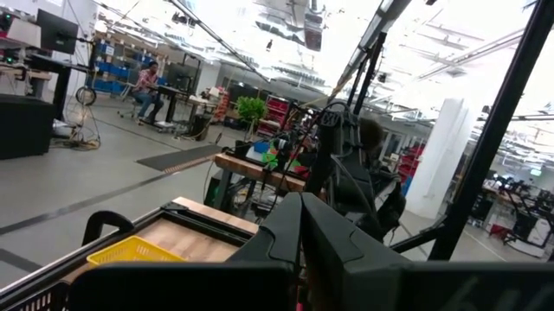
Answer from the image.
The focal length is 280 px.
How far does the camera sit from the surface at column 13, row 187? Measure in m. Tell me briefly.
The surface at column 13, row 187 sits about 2.27 metres away.
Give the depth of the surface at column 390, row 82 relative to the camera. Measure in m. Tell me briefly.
4.88 metres or so.
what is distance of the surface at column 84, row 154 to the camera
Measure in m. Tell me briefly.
3.43 metres or so.
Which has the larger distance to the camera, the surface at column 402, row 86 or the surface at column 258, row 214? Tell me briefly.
My answer is the surface at column 402, row 86.
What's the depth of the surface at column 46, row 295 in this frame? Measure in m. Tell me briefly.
0.38 metres.
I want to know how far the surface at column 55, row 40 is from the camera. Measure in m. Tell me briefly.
I'd say 3.46 metres.
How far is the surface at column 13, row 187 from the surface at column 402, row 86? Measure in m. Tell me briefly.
That's roughly 5.21 metres.
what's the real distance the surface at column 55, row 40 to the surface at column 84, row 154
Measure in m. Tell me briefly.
1.48 metres
